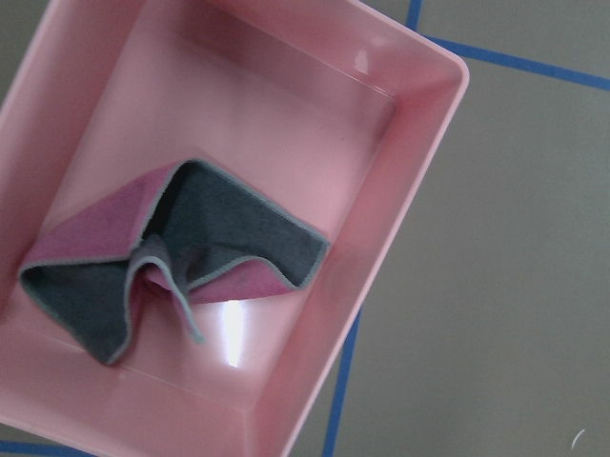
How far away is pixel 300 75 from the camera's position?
14.52 inches

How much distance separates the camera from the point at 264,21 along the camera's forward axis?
0.348 metres

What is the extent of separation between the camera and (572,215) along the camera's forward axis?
416 millimetres

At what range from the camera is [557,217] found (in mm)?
414

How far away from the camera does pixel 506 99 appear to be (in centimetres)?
39.6

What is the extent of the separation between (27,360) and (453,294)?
358 mm

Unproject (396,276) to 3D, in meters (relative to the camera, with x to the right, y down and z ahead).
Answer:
(0.082, 0.045, 0.399)

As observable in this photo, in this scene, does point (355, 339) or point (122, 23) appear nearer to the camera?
point (122, 23)

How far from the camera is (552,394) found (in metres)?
0.432

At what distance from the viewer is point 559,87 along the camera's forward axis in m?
0.402

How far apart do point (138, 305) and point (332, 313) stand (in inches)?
6.10

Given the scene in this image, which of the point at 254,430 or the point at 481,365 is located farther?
the point at 481,365

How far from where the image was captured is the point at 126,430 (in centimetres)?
31.0

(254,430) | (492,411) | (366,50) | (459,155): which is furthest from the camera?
(492,411)

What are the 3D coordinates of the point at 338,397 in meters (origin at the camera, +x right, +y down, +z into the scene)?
(0.030, 0.156, 0.403)

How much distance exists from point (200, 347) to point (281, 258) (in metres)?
0.104

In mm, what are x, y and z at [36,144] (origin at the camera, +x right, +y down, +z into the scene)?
(-182, -56, 297)

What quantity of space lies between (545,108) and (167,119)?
0.335m

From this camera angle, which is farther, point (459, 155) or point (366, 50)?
point (459, 155)

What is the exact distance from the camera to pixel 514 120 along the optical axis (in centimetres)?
39.9

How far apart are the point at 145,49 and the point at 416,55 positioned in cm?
21.1

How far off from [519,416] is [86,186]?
1.477ft

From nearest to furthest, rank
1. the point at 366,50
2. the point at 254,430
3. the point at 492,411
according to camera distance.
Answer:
1. the point at 366,50
2. the point at 254,430
3. the point at 492,411
